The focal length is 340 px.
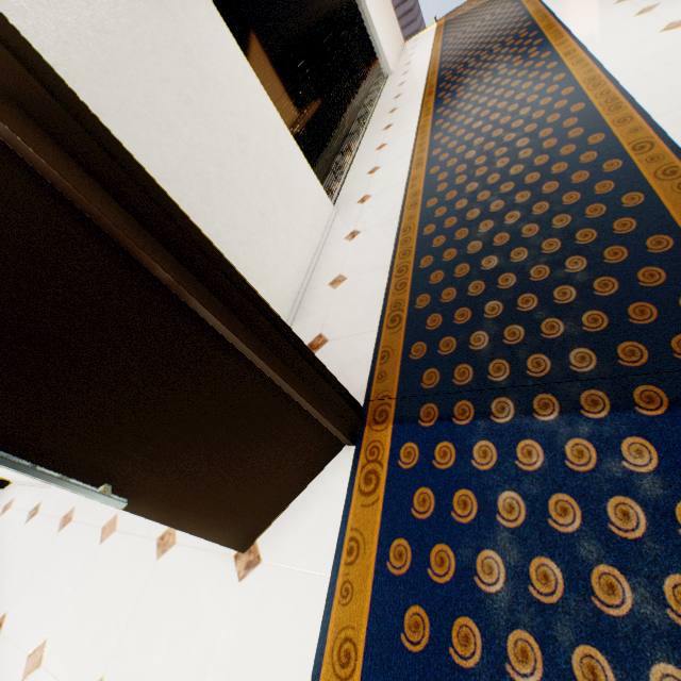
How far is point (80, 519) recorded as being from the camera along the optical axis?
2.87m

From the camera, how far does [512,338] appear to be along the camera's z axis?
72.6 inches

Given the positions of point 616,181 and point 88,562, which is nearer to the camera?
point 616,181

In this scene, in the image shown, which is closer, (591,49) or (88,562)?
(88,562)

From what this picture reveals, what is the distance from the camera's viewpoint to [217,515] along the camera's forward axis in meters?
1.66

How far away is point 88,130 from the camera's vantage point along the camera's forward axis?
100 centimetres

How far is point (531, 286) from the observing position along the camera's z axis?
200 centimetres

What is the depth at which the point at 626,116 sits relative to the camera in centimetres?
255

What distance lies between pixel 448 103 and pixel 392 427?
4.84 metres

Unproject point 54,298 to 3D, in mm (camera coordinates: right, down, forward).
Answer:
(-869, -128, 1036)

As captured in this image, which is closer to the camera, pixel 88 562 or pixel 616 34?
pixel 88 562

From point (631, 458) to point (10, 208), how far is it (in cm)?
216

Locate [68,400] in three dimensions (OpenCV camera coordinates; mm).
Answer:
(-921, 204, 1153)

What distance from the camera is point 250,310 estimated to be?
4.49 ft

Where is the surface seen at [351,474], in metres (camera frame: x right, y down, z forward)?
(0.06, 0.71, 1.82)

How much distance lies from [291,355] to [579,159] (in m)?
2.62

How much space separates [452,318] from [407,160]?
2.93 m

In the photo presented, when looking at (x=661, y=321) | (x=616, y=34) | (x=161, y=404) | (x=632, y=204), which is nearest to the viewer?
(x=161, y=404)

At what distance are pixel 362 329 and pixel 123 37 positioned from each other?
247cm

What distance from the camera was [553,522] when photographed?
4.14 feet

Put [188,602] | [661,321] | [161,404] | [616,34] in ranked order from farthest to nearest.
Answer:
1. [616,34]
2. [188,602]
3. [661,321]
4. [161,404]

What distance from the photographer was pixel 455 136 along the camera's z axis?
388 cm

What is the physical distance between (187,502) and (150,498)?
0.55 ft
